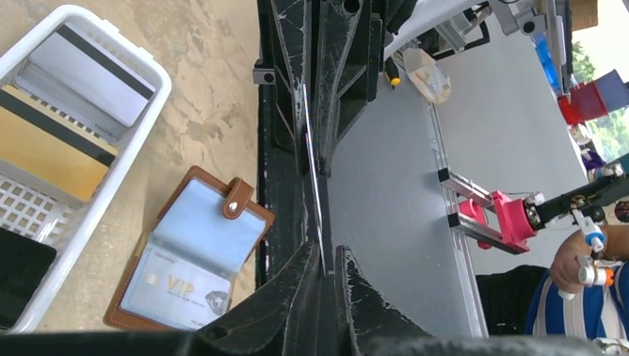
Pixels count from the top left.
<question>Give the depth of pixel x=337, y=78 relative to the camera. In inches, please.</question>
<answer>approximately 7.6 inches</answer>
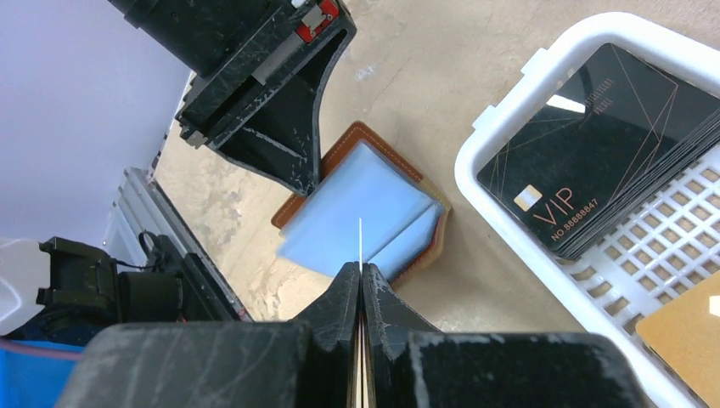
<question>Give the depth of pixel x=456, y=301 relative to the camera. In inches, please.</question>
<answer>approximately 9.0 inches</answer>
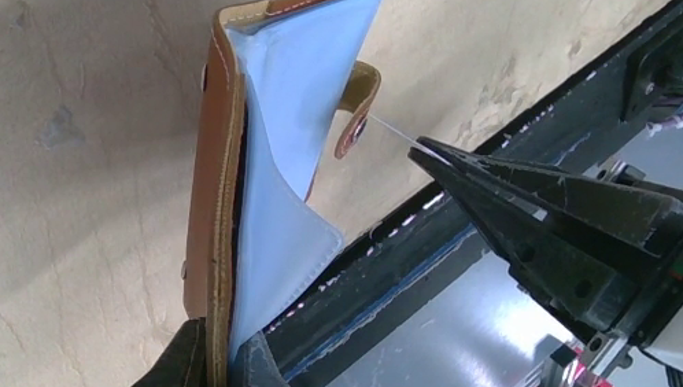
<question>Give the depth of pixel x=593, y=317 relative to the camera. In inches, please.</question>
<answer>approximately 9.2 inches</answer>
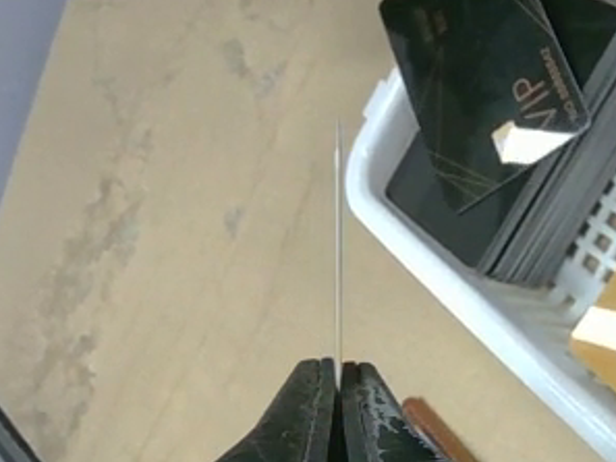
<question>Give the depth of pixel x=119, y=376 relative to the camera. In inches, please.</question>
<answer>approximately 19.5 inches</answer>
